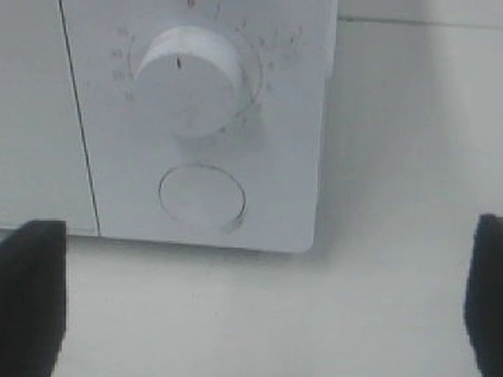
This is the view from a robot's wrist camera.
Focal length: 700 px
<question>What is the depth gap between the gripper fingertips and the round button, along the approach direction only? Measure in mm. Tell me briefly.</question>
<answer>The round button is 150 mm ahead.</answer>
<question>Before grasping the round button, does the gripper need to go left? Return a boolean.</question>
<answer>True</answer>
